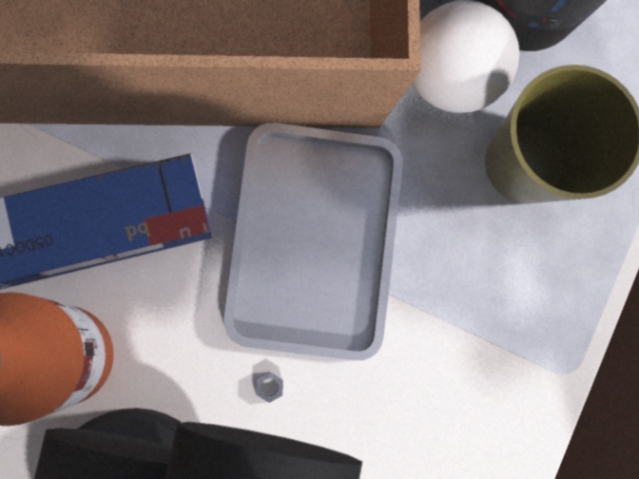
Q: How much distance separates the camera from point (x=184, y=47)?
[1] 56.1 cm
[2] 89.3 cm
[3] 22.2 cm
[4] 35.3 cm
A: [1] 56.1 cm
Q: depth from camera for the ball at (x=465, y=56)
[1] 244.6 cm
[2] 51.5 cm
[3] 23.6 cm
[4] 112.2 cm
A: [2] 51.5 cm
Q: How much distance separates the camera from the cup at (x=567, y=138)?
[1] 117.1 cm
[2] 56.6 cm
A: [2] 56.6 cm
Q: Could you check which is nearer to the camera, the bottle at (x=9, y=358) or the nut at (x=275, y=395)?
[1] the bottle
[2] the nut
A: [1] the bottle
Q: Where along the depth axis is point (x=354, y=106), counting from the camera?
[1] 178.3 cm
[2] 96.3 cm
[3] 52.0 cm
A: [3] 52.0 cm
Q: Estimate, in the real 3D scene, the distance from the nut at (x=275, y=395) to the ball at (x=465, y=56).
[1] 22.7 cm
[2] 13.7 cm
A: [1] 22.7 cm
